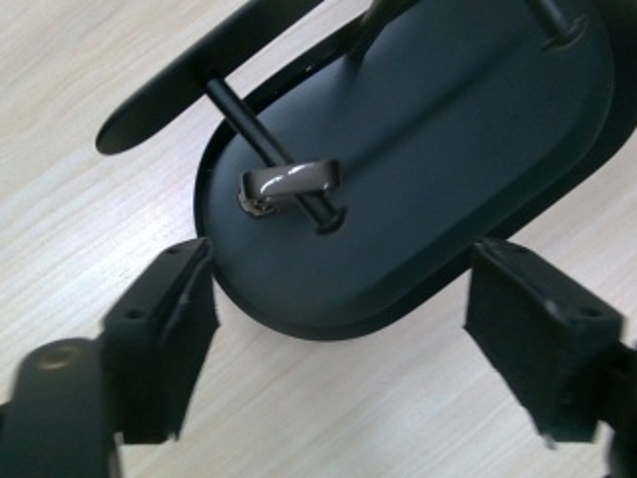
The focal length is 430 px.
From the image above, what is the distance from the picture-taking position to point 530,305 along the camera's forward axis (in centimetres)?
8.0

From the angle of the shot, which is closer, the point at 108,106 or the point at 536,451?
the point at 108,106

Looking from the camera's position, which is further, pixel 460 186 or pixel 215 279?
pixel 460 186

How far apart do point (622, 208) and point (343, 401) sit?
0.224m

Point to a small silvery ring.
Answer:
[293,184]

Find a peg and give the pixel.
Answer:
(263,136)

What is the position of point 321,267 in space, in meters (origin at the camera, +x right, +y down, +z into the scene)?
(0.002, 0.018, 0.270)

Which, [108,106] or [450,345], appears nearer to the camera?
[108,106]

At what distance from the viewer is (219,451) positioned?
0.267 metres

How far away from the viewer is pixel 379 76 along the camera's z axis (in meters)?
0.268

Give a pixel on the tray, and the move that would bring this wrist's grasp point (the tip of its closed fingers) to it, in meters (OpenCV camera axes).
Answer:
[476,128], offset (0.095, -0.078, 0.163)

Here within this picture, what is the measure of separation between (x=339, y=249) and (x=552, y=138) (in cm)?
15.6

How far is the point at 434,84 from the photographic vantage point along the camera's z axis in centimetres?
27.2

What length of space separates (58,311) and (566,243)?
32.3cm

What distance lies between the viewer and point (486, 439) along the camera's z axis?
11.29 inches

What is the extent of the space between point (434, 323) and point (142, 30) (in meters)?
0.255

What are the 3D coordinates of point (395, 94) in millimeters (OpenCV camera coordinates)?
(47, -89, 270)

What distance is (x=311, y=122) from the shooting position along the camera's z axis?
264mm

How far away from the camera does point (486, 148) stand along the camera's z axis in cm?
27.9

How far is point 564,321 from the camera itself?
0.233 feet
